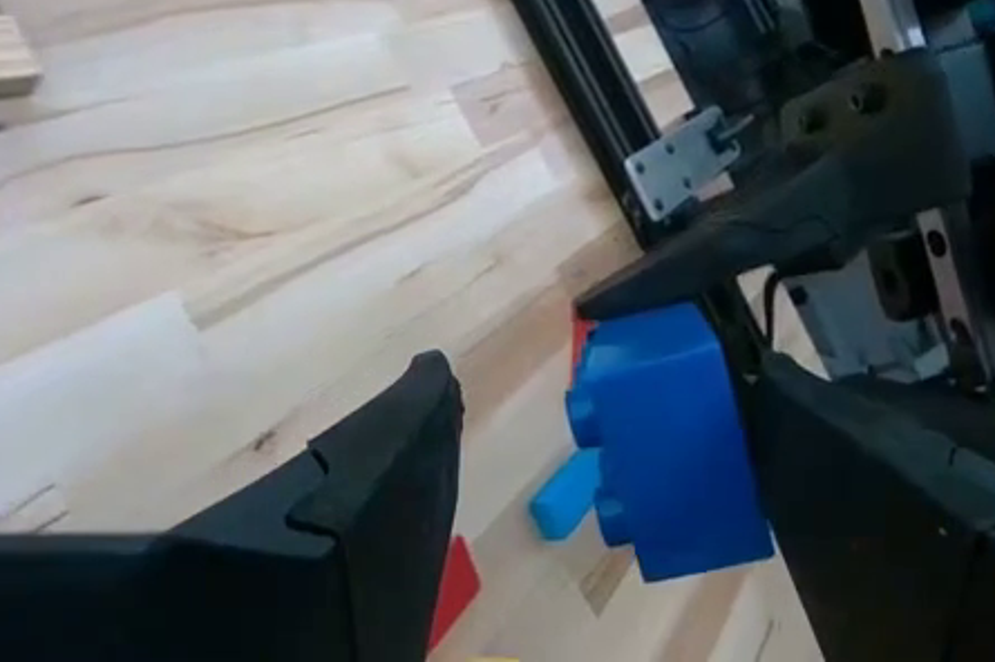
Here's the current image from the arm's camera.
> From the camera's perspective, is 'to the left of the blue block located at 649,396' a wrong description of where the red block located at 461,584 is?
no
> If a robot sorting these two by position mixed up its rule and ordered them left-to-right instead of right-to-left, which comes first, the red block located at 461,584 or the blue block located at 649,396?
the red block
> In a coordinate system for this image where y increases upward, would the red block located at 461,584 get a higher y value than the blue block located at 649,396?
no
